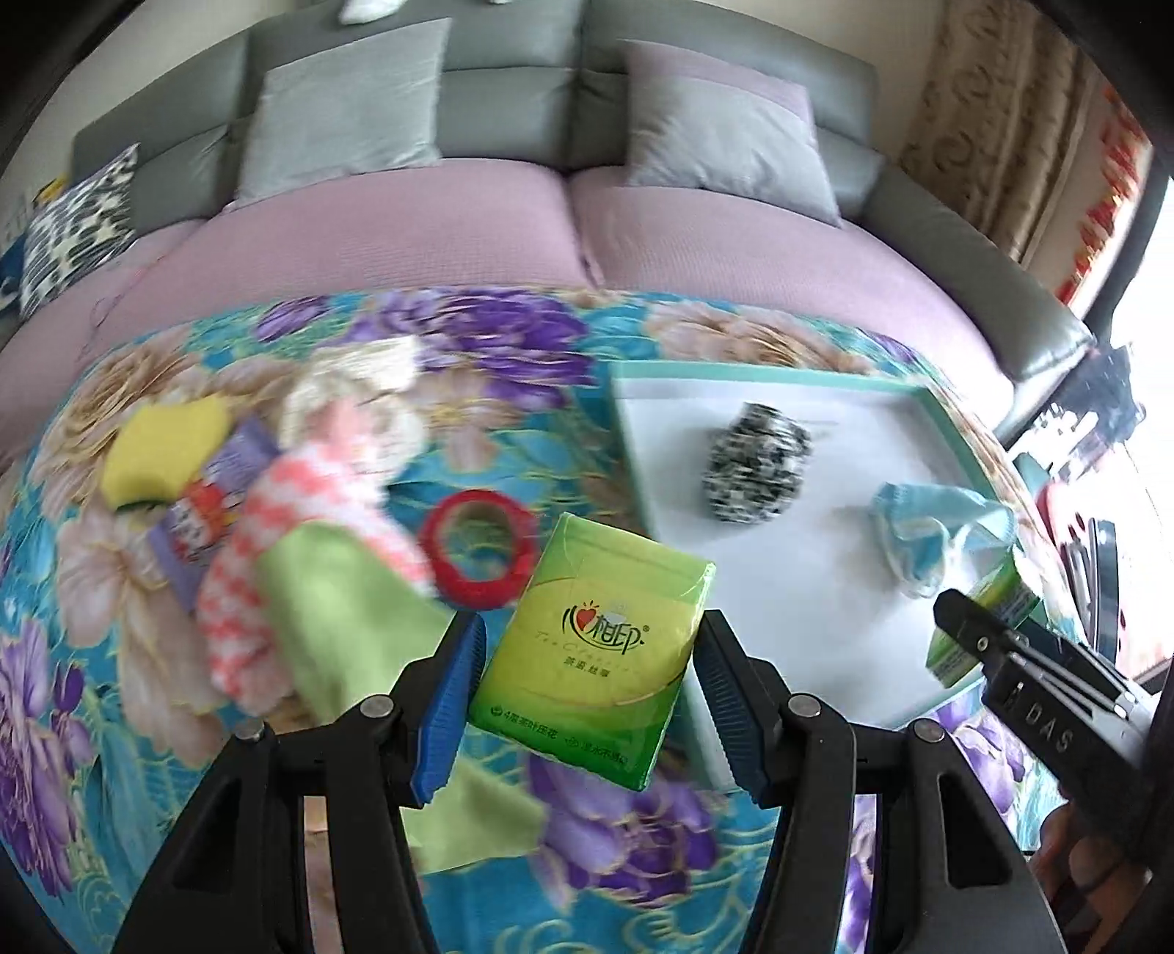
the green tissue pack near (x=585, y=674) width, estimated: 4.4 cm
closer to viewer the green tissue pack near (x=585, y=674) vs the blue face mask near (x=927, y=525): the green tissue pack
